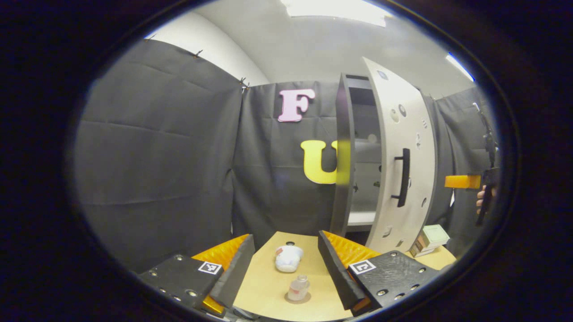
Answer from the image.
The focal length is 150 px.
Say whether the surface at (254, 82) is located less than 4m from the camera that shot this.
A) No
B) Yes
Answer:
B
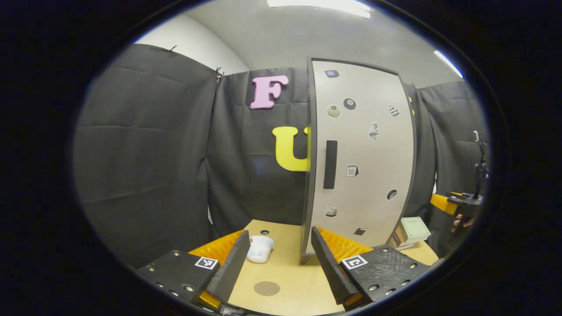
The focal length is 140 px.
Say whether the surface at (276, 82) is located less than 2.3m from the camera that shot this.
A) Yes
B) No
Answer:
A
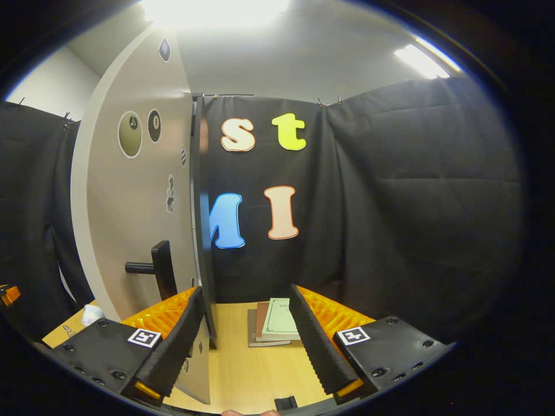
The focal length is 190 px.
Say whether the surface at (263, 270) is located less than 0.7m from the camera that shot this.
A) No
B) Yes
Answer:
A
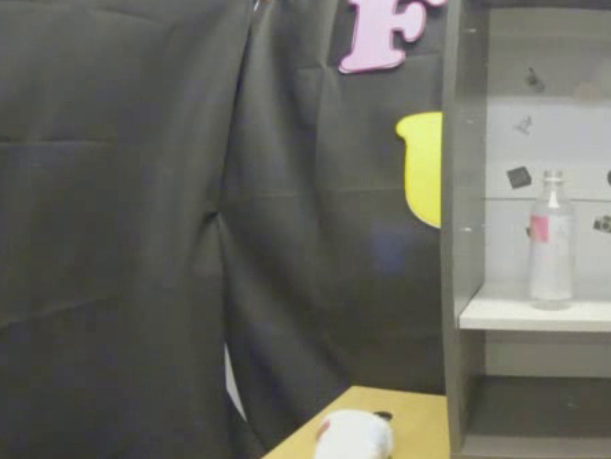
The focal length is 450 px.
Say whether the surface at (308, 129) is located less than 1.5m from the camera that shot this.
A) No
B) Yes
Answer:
B
